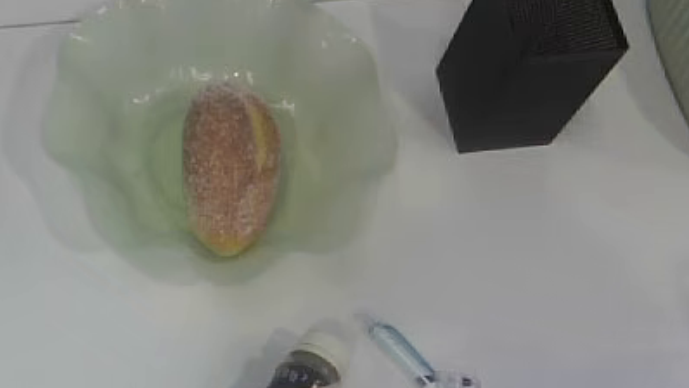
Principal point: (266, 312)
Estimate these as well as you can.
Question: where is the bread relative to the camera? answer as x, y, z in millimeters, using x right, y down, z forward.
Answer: (-23, -108, 510)

